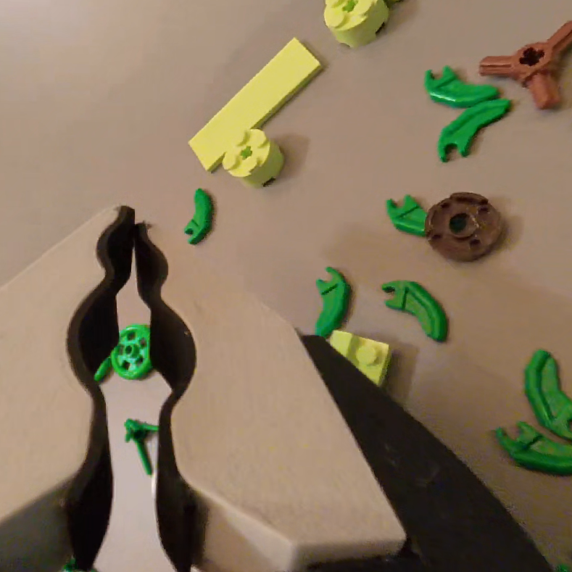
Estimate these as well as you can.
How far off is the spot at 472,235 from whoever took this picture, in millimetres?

151 mm

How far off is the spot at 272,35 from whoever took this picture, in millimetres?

203 mm

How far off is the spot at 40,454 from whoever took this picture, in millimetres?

69 mm

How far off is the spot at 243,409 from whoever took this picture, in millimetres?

83 mm

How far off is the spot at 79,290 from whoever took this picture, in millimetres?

99 mm

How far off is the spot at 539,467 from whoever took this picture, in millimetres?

135 mm

